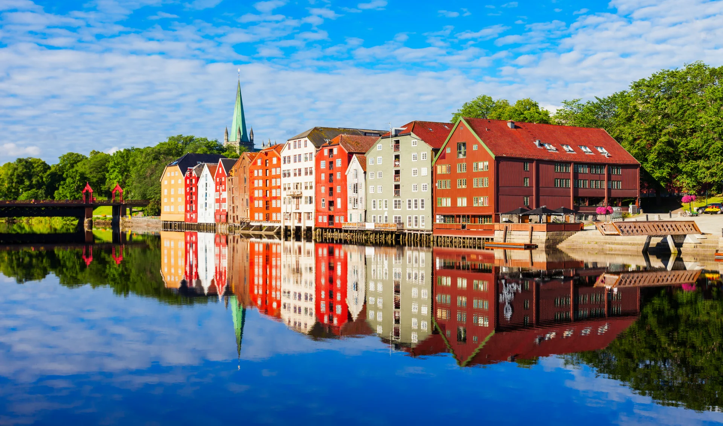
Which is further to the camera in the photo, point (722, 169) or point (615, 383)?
point (722, 169)

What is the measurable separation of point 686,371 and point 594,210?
188 feet

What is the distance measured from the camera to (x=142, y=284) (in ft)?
130

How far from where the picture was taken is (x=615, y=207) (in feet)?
233

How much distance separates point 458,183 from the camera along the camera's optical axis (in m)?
72.1

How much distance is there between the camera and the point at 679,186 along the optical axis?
251 ft

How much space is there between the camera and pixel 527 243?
60.8 m

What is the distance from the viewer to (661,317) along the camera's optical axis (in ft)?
82.3

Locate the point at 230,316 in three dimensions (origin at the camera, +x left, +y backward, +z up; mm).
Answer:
(5623, -27312, -4442)

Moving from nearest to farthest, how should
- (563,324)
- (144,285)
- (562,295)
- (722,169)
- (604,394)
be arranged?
(604,394)
(563,324)
(562,295)
(144,285)
(722,169)

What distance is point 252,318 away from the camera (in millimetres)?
26797

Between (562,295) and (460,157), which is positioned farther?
(460,157)

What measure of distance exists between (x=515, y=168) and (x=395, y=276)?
3249 centimetres

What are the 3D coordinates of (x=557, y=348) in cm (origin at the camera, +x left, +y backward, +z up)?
(-630, -2041, -435)

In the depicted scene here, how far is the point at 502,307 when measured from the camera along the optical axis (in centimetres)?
2766

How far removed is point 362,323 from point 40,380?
38.9ft

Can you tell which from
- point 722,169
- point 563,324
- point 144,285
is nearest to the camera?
point 563,324

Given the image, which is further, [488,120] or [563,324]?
[488,120]

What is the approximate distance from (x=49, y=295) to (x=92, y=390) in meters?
19.8

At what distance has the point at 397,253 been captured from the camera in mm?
60094

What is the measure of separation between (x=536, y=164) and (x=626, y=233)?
57.5 feet

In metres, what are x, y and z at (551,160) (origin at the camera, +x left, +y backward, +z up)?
(-20.77, -69.62, 5.71)

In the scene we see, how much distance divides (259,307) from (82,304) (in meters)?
8.98
